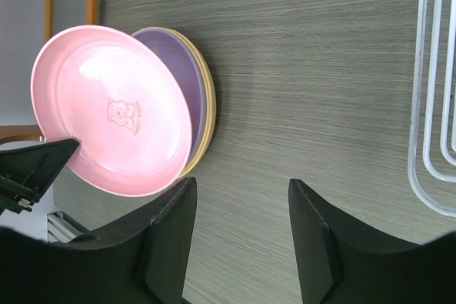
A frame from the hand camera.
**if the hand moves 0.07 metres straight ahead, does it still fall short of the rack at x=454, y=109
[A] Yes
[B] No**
[A] Yes

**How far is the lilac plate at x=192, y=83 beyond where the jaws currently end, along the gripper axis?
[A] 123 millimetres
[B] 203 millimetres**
[B] 203 millimetres

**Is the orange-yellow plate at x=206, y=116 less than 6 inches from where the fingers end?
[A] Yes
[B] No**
[B] No

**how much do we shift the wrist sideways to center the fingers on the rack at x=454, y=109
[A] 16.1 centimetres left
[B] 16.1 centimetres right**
[B] 16.1 centimetres right

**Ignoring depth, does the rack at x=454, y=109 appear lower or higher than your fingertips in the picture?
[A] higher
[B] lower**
[A] higher

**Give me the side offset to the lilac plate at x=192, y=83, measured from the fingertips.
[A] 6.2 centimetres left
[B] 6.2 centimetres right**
[A] 6.2 centimetres left

